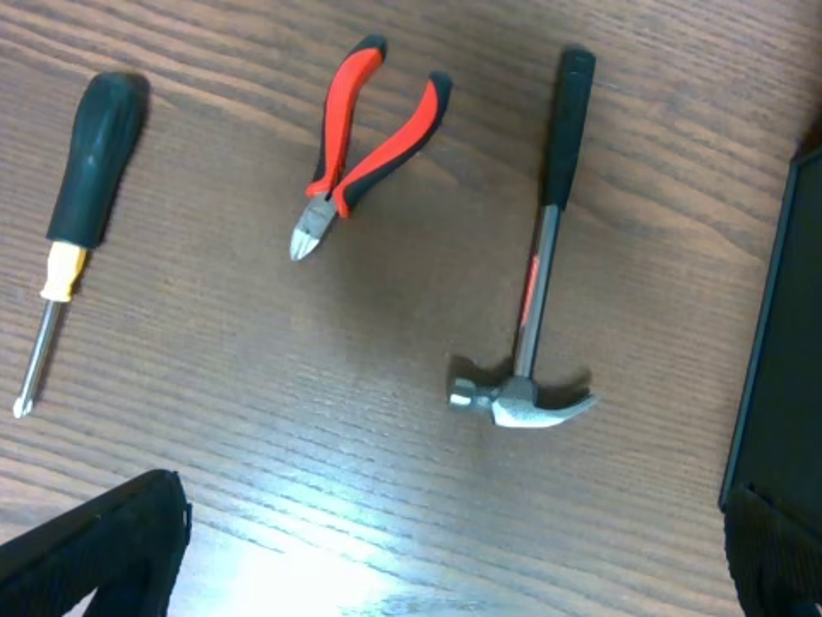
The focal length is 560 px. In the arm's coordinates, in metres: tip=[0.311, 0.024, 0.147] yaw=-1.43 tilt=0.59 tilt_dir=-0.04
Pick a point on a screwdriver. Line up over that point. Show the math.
Screwdriver: at (110, 113)
Going straight down, the gripper lands at: (414, 427)
Gap right in the picture ≈ -0.132 m
Gap up in the picture ≈ 0.131 m
Picture right, in the arm's axes = (cos(yaw), sin(yaw)) = (cos(-1.43), sin(-1.43)) = (0.140, -0.990)
Picture up, in the arm's axes = (-sin(yaw), cos(yaw)) = (0.990, 0.140)
Move = gap right × picture right + gap up × picture up = -0.132 × (0.140, -0.990) + 0.131 × (0.990, 0.140) = (0.111, 0.149) m
New position = tip + move = (0.311, 0.024) + (0.111, 0.149) = (0.422, 0.173) m
Distance to move = √(0.111² + 0.149²) = 0.186 m
Lined up before the move (within 0.02 m)? 0.186 ≥ 0.02, so no
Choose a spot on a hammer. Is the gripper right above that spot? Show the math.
Hammer: at (507, 401)
Going straight down, the gripper lands at: (414, 427)
Gap right in the picture ≈ 0.040 m
Gap up in the picture ≈ 0.011 m
Picture right, in the arm's axes = (cos(yaw), sin(yaw)) = (cos(-1.43), sin(-1.43)) = (0.140, -0.990)
Picture up, in the arm's axes = (-sin(yaw), cos(yaw)) = (0.990, 0.140)
Move = gap right × picture right + gap up × picture up = 0.040 × (0.140, -0.990) + 0.011 × (0.990, 0.140) = (0.016, -0.038) m
New position = tip + move = (0.311, 0.024) + (0.016, -0.038) = (0.327, -0.014) m
Distance to move = √(0.016² + (-0.038)²) = 0.041 m
Lined up (within 0.02 m)? 0.041 ≥ 0.02, so no
